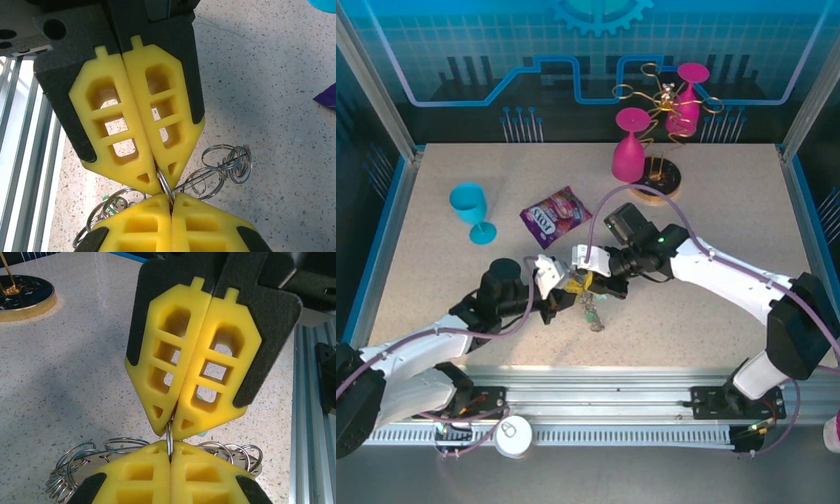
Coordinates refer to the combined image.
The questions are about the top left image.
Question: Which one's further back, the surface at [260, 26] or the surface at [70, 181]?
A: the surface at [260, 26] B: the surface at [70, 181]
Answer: A

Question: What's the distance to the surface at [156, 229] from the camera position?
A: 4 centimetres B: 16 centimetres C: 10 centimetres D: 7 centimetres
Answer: D

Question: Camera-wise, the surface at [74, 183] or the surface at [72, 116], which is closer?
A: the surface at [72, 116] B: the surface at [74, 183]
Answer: A

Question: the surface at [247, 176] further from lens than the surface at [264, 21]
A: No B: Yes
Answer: A

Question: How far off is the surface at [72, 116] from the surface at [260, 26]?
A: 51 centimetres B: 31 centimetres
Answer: B

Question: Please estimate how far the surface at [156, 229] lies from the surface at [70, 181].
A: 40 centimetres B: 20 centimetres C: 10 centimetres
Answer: B

